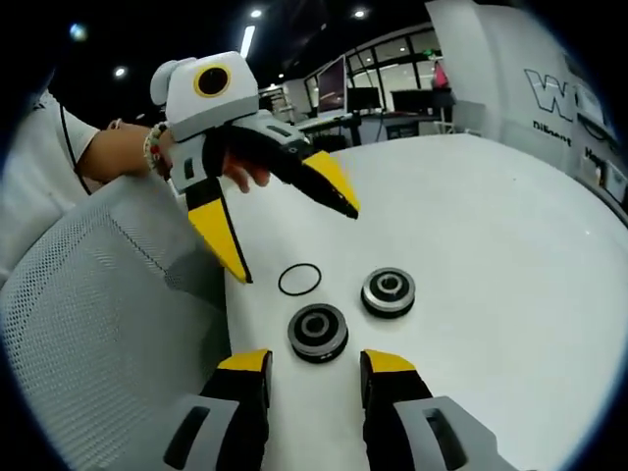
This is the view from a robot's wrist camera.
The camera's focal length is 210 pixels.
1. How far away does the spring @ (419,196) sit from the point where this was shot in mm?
spring not found
